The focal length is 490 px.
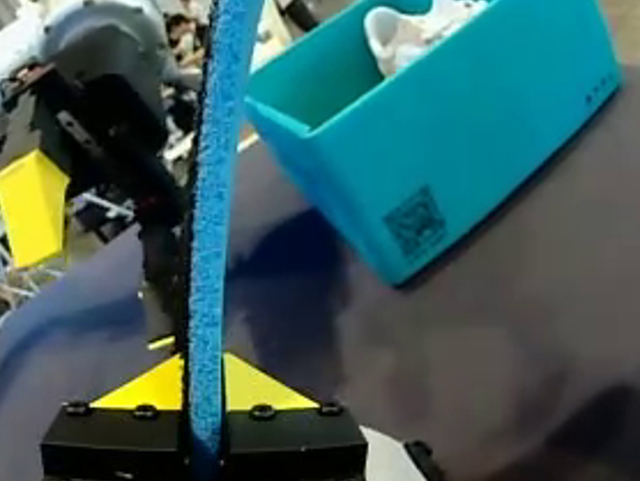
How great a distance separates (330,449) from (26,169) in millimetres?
143

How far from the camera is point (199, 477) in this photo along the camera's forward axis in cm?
8.7

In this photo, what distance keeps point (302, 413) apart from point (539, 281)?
0.835 ft

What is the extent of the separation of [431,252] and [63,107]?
0.275 m

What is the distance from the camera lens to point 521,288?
303 mm

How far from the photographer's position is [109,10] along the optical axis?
0.879 ft

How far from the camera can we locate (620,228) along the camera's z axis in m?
0.283

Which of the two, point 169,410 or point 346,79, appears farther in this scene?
point 346,79

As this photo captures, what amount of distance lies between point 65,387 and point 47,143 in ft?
1.486

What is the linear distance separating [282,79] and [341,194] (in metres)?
0.360

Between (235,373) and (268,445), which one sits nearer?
(268,445)

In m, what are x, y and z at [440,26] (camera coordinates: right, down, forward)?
(0.130, -0.206, 0.443)

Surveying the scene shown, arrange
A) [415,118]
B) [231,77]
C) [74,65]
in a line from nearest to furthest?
[231,77]
[74,65]
[415,118]

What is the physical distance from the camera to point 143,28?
28.5 cm

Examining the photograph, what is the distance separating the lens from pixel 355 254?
0.439 meters

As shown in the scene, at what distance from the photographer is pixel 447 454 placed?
241mm

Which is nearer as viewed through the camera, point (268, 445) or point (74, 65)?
point (268, 445)

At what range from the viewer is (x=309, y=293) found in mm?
427

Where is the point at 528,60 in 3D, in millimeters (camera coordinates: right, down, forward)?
(169, -130, 336)

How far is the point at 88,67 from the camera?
228mm

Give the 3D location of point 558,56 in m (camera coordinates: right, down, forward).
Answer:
(0.204, -0.139, 0.345)

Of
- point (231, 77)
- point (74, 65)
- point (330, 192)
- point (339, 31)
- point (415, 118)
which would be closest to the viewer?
point (231, 77)

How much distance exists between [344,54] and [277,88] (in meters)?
0.109
